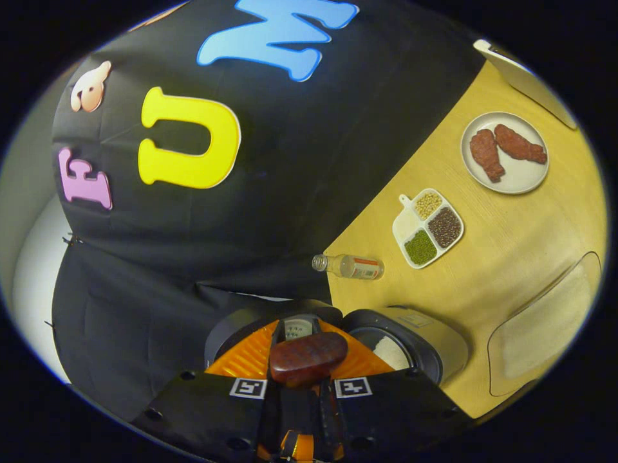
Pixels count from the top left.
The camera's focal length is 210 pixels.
**Question:** Range to the small bottle seen at <349, 265>? Reply in plain English.
**Answer:** Its depth is about 0.460 metres.

**Question:** Need the camera-distance difference: point <261, 285> minus point <269, 155>. Reply in plain English.
**Answer:** Just about 0.427 metres.

**Question:** Tell me how far into the scene point <228, 189> sits, measured from the camera. Reply in plain English.
**Answer:** Roughly 0.540 metres.

**Question:** How much distance lies between point <261, 285> and the small bottle seen at <349, 265>, point to point? Reply in plain English.
**Answer:** Roughly 0.581 metres in a straight line.

